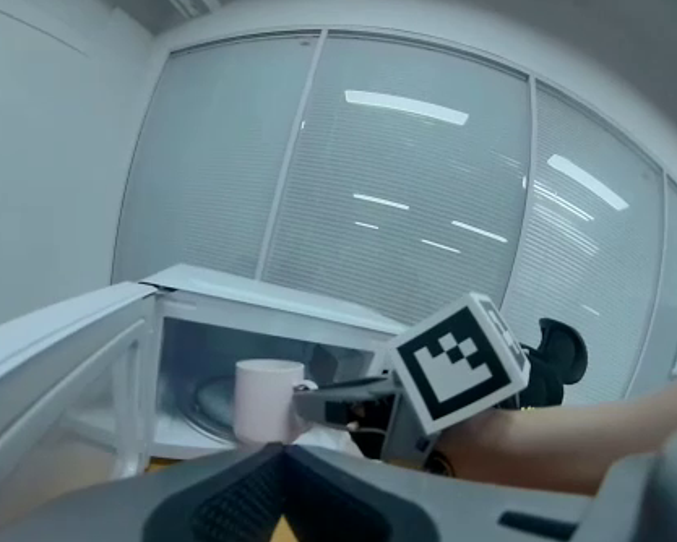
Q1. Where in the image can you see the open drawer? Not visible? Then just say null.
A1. null

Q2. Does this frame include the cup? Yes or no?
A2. Yes

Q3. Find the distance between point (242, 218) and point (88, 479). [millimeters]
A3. ~1173 mm

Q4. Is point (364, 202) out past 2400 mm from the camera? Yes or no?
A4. No

